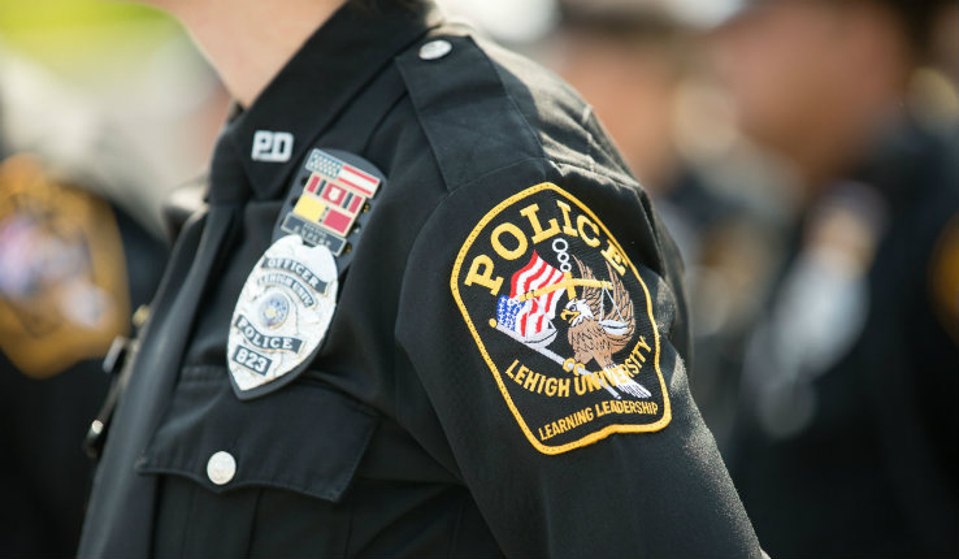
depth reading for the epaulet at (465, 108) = 789 millimetres.
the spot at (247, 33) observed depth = 885 millimetres.
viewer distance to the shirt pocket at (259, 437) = 783 millimetres.
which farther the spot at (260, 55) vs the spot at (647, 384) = The spot at (260, 55).
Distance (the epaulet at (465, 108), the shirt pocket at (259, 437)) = 179 millimetres.
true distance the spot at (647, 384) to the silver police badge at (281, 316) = 174 millimetres.
